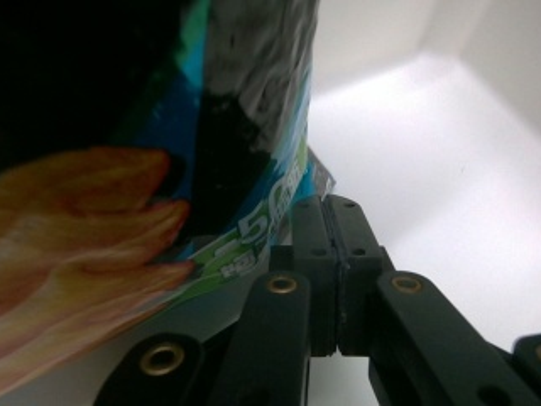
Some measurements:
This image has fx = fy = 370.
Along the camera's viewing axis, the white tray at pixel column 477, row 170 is 15.1 centimetres out.
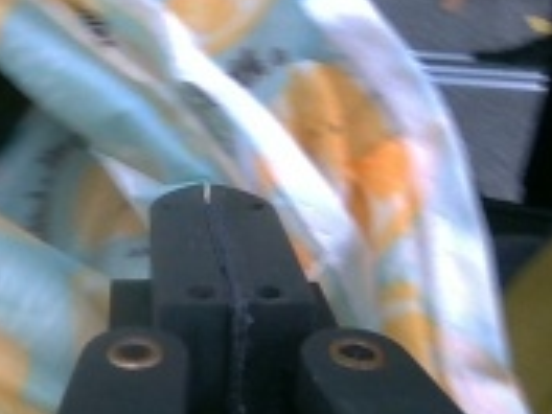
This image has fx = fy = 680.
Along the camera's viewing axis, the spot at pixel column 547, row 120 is 44.1 centimetres out.
